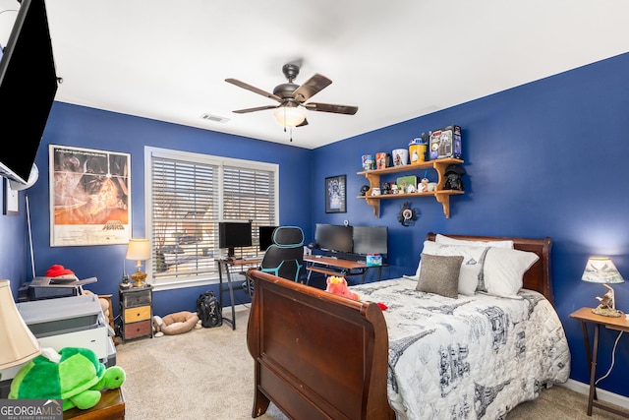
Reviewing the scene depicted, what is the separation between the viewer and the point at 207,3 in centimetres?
183

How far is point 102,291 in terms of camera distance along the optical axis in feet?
11.7

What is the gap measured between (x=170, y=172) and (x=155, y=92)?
1245mm

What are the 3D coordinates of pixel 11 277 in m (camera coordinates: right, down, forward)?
(-2.31, 0.52, 2.40)

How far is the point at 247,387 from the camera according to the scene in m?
2.53

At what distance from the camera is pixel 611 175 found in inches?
95.1

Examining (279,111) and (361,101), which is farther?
(361,101)

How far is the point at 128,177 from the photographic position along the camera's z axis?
375 cm

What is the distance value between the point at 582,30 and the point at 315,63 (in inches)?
71.2

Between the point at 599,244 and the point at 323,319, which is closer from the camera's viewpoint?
the point at 323,319

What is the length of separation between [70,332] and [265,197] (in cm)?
373

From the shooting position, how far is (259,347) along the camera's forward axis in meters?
2.21

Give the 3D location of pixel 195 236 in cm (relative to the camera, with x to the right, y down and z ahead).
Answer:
(-163, 36, 432)

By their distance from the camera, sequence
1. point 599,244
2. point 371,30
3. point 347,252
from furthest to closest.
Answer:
point 347,252 → point 599,244 → point 371,30

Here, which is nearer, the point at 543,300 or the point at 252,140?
the point at 543,300

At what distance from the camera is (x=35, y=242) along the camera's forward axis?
321cm

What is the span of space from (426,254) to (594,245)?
4.11ft

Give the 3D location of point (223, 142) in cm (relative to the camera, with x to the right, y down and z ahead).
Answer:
(-130, -97, 453)

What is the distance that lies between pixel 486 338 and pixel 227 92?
2.98 m

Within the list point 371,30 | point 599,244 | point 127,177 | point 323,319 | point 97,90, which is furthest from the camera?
point 127,177

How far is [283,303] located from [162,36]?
1970 mm

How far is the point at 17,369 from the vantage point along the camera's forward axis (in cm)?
105

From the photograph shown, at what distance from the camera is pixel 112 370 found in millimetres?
1165
